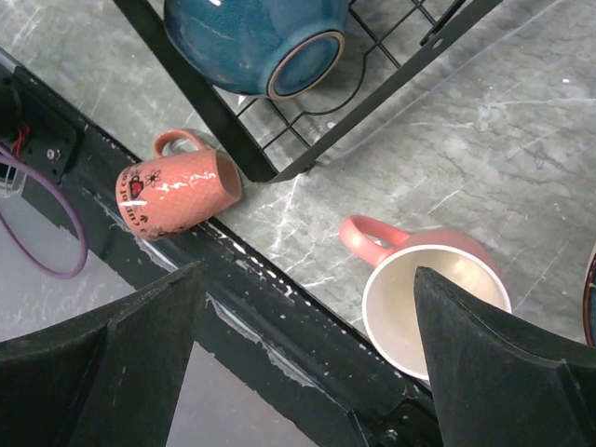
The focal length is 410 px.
Input: When packing items in order from the camera's right side to its left side, would the gripper be packed before the smaller mug seen at 180,188?
1: yes
2: no
Output: 1
Input: If the image were mirrored left-to-right, which side would the pink mug seen at 442,250 be on relative to the smaller mug seen at 180,188, right or left?
1: left
2: right
Output: 1
